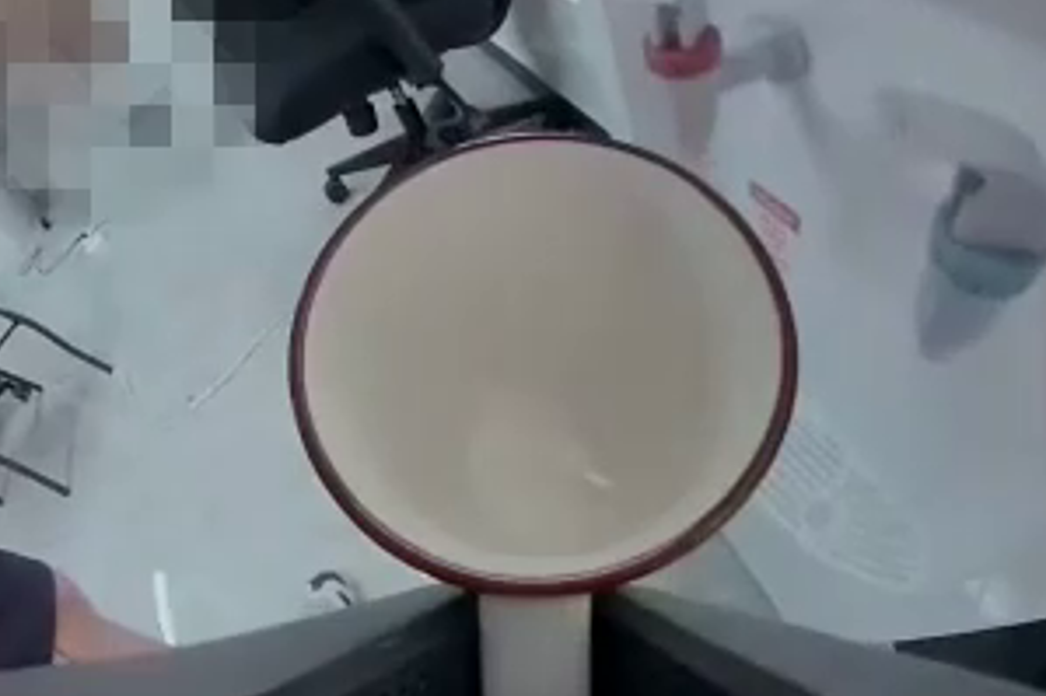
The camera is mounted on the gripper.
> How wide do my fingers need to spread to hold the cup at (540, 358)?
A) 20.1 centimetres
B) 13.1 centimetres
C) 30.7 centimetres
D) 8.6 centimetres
D
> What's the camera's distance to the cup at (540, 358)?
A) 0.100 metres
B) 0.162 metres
A
